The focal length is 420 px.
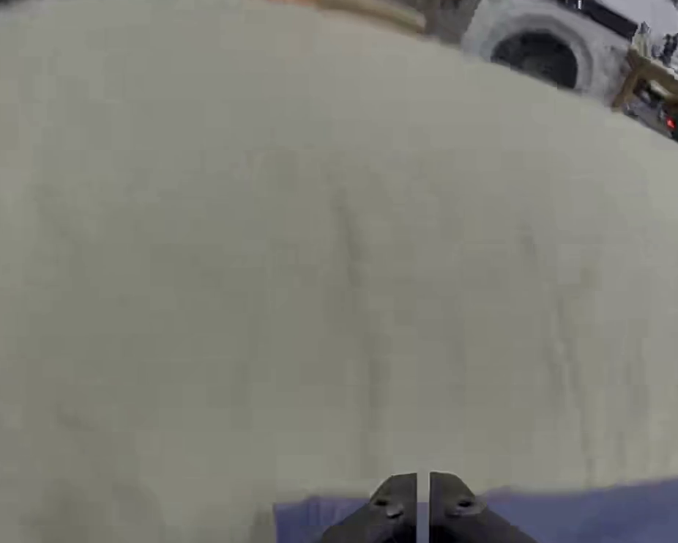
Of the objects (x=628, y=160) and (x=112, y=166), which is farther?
(x=628, y=160)

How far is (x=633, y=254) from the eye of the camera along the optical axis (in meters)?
0.393

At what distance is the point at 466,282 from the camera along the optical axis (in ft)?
1.021

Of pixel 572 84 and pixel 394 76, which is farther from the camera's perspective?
pixel 572 84

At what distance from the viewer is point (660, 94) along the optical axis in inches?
182.28

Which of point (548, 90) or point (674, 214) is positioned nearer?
point (674, 214)

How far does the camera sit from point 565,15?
113.7 centimetres

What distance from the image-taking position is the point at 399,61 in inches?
25.49

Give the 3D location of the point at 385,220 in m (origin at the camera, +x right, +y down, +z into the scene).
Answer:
(0.037, -0.042, 0.337)

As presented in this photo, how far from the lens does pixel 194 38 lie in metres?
0.522

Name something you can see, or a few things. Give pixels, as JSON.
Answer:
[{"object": "shirt", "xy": [627, 536]}]

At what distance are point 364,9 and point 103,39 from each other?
1380mm

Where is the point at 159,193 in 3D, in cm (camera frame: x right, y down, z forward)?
(-13.9, -6.0, 30.2)

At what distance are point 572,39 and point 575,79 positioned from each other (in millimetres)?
169

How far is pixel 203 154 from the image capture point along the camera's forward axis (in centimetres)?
33.8

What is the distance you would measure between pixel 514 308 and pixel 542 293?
0.121 feet

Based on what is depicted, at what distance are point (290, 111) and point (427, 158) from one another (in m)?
0.153

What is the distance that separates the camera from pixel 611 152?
24.67 inches
